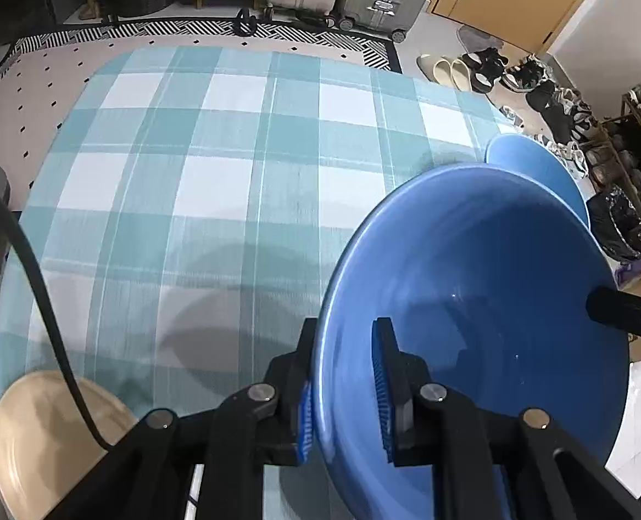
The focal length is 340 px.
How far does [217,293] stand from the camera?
0.968 ft

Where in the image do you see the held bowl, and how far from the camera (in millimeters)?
[478,315], 173 millimeters

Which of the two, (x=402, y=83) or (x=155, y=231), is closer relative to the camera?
(x=155, y=231)

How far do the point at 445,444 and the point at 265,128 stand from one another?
1.246 feet

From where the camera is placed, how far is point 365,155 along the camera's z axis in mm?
385

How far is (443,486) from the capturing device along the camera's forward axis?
0.162 ft

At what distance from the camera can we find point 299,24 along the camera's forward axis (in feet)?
3.863

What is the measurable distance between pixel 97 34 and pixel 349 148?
1461 millimetres

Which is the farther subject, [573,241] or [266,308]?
[266,308]

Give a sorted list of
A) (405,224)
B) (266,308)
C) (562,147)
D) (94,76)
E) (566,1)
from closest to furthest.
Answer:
(405,224) < (266,308) < (94,76) < (562,147) < (566,1)

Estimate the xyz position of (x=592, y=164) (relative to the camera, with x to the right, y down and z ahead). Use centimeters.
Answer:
(132.8, -45.3, 120.9)

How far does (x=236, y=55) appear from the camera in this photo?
415 millimetres

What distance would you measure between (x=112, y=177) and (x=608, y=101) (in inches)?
86.31

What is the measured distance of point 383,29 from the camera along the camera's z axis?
1207 mm

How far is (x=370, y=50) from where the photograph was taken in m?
1.193

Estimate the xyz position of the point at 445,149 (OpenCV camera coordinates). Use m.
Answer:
(0.169, -0.150, 0.419)

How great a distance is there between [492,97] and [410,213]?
151.0cm

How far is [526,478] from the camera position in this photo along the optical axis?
0.167 feet

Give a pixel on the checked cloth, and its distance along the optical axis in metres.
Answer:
[220, 150], 0.351 metres
